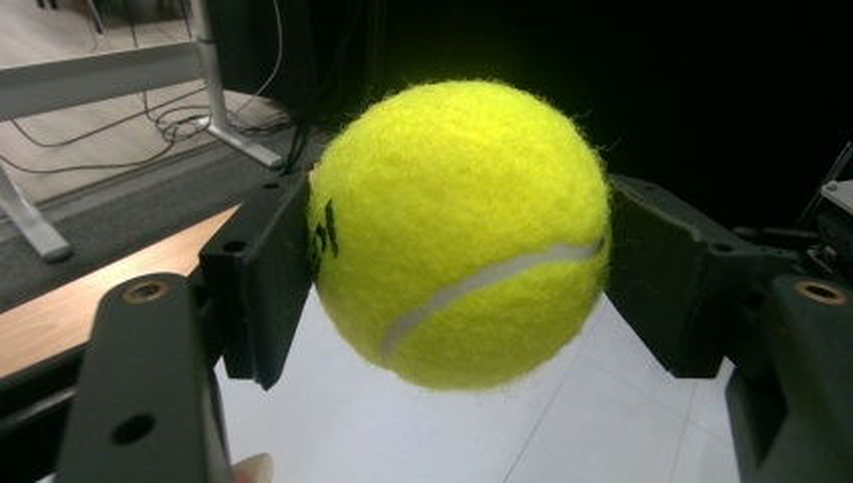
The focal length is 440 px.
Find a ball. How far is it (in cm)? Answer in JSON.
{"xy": [459, 234], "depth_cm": 7.7}
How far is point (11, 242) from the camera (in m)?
1.30
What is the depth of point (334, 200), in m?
0.09
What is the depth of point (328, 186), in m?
0.09
